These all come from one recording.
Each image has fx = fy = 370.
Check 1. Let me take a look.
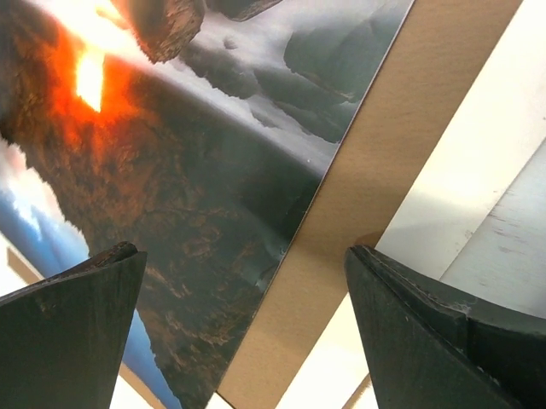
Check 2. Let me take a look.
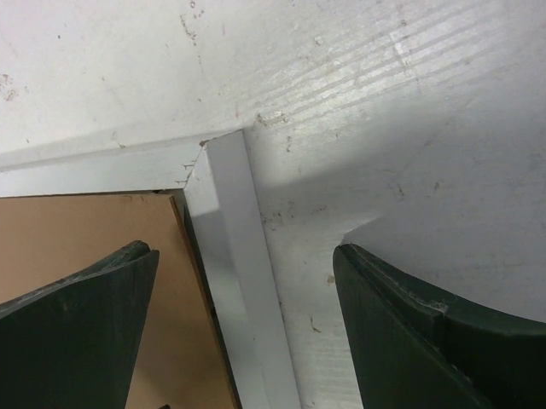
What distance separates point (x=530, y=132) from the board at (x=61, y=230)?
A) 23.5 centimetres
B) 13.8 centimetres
A
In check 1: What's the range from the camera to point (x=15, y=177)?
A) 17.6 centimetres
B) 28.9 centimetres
B
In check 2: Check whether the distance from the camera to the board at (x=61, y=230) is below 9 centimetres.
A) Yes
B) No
B
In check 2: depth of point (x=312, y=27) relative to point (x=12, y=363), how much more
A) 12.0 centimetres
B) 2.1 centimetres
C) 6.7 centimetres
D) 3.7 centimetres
C
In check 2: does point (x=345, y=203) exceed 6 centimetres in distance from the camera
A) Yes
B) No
A
